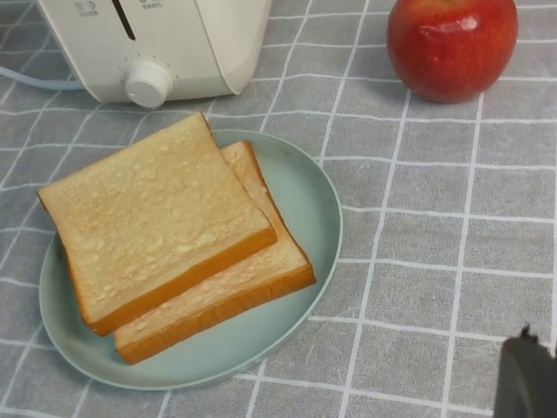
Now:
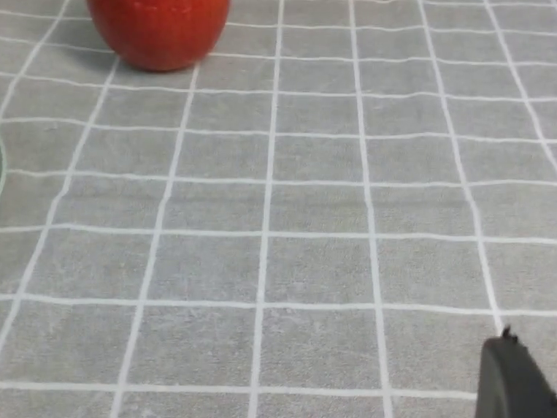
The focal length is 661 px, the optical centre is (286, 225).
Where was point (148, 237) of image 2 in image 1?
[452, 273]
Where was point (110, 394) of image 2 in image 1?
[437, 410]
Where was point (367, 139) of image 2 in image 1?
out of view
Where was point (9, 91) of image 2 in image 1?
[327, 130]
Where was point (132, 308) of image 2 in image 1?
[446, 338]
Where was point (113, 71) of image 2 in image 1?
[407, 103]
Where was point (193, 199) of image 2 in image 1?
[488, 237]
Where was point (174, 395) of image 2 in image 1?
[487, 417]
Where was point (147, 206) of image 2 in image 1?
[449, 244]
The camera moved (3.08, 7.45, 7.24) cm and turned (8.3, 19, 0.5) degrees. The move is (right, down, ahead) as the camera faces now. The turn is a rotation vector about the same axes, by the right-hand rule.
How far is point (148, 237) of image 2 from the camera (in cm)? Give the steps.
Same point in image 1: (452, 273)
Lens distortion: small
Without the rotation = (452, 273) rotated by (-8.3, -19, -0.5) degrees = (231, 369)
Shift in y = 369 - 237 = 132 px
Pixels from centre = 369 - 225 = 144 px
Depth = (focal length × move down - pixels from centre × move ahead) / shift = (661 × 7.45 - 144 × 7.24) / 132 = (4924.45 - 1042.56) / 132 = 3881.89 / 132 = 29.4 cm
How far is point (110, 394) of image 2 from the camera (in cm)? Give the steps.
Same point in image 1: (437, 410)
Lens distortion: small
Without the rotation = (437, 410) rotated by (-8.3, -19, -0.5) degrees = (219, 514)
Shift in y = 514 - 394 = 120 px
Pixels from centre = 514 - 225 = 289 px
Depth = (focal length × move down - pixels from centre × move ahead) / shift = (661 × 7.45 - 289 × 7.24) / 120 = (4924.45 - 2092.36) / 120 = 2832.09 / 120 = 23.6 cm
